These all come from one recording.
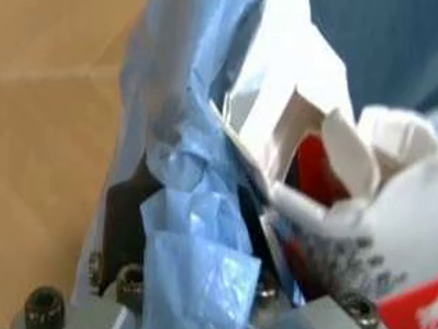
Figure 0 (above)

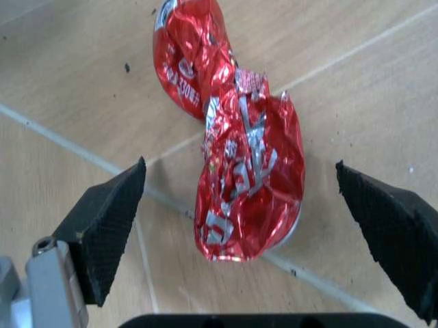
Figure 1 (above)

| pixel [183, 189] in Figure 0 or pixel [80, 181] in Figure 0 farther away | pixel [80, 181] in Figure 0 |
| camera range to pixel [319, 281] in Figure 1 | 4.5 inches |
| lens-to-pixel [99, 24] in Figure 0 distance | 21.9 inches |
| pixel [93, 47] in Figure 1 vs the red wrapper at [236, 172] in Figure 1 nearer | the red wrapper at [236, 172] in Figure 1 |
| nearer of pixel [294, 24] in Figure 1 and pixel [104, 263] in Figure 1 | pixel [104, 263] in Figure 1 |
